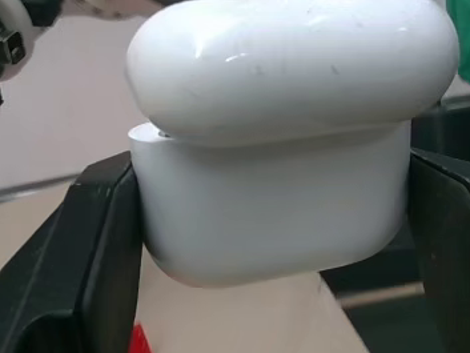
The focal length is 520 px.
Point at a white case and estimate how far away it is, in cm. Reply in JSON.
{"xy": [284, 132], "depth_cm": 7.7}
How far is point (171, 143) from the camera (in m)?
0.082
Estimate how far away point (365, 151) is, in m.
0.086
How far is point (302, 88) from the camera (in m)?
0.073
